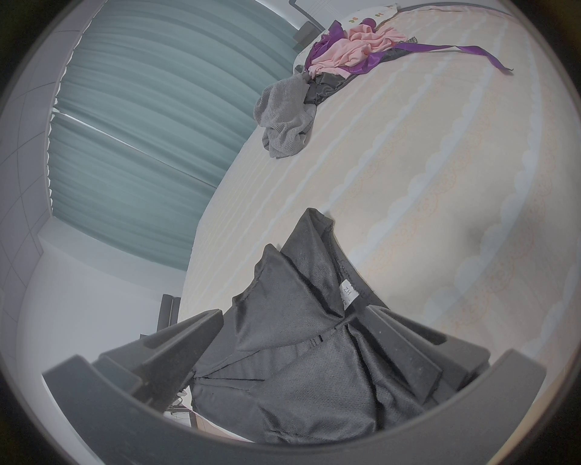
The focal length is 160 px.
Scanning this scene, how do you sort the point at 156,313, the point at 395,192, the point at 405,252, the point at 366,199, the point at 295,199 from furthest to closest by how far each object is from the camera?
the point at 156,313, the point at 295,199, the point at 366,199, the point at 395,192, the point at 405,252

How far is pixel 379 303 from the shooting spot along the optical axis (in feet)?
0.356

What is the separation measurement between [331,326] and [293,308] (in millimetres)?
47

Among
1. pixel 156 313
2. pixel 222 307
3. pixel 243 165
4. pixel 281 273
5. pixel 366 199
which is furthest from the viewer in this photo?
pixel 156 313

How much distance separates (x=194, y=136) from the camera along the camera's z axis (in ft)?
3.792

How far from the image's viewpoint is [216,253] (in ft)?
1.637

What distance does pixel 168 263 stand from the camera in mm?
2057

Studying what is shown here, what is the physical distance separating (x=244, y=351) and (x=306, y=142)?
15.24 inches

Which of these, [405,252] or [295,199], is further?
[295,199]

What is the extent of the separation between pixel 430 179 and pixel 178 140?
1.735 meters

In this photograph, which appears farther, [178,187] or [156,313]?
[156,313]

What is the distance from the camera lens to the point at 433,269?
87 mm

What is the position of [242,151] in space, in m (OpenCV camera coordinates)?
(-0.348, -0.584, 1.031)

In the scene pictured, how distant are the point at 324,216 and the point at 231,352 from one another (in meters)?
0.255

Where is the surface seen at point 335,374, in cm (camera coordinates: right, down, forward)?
(3.6, 11.2, 9.6)

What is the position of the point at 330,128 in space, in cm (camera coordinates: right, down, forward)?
(7.4, -19.0, 24.8)

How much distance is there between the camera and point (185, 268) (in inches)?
87.27

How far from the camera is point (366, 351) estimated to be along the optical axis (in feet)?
0.299

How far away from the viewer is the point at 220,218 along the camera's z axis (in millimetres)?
649

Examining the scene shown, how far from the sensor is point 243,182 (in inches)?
22.70

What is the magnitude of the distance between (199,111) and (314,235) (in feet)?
5.193

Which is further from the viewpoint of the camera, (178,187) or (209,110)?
(178,187)

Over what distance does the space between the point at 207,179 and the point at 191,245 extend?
103.4 cm
